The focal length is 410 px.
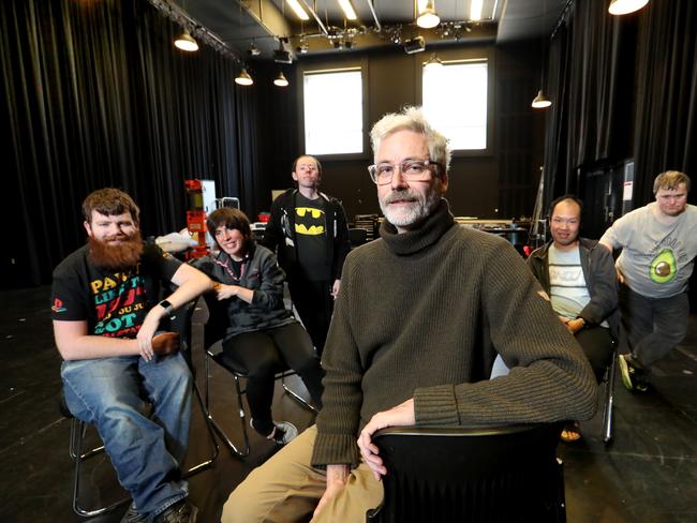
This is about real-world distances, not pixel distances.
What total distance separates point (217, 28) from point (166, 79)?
1.80 m

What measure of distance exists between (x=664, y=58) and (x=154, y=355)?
18.7 feet

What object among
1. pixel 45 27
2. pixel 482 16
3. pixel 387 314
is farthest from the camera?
pixel 482 16

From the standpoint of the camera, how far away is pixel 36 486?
193 centimetres

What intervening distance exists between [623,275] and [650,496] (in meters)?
1.59

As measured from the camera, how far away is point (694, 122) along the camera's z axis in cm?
415

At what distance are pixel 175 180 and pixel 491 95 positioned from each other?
24.3ft

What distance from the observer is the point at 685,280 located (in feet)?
8.82

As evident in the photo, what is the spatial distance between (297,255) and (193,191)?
455cm

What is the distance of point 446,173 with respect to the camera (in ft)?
3.90

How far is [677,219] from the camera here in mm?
2654

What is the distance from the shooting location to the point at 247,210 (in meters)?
10.4

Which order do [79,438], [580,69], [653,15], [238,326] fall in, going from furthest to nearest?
1. [580,69]
2. [653,15]
3. [238,326]
4. [79,438]

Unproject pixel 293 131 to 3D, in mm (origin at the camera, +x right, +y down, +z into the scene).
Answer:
(-1462, -3449, 10820)

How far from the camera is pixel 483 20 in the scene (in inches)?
357

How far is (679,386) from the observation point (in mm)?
2850

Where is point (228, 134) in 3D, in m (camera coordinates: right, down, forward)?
(-2.82, -3.00, 9.64)

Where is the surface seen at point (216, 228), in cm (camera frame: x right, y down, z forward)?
(-74, -18, 227)

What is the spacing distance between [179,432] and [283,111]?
1018 centimetres

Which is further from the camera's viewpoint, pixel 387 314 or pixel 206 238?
pixel 206 238

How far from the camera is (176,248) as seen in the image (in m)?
4.36

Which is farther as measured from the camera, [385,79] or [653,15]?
[385,79]

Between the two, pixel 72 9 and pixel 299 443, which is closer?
pixel 299 443
